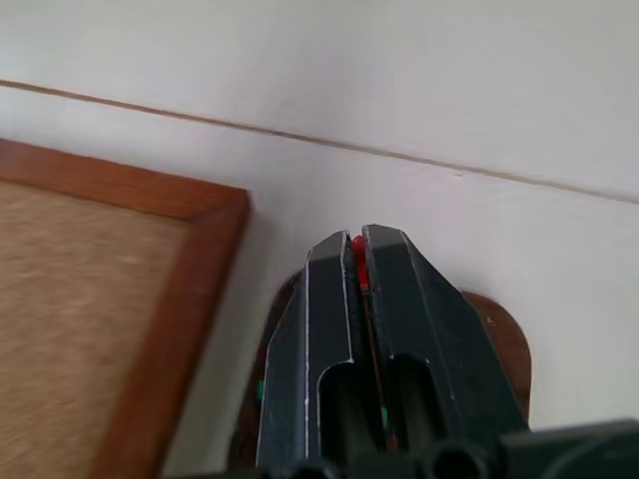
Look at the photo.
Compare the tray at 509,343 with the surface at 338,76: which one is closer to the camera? tray at 509,343
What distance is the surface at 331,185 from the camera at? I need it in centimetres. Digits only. 18.3
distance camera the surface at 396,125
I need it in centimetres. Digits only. 19.8
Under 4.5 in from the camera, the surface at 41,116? no
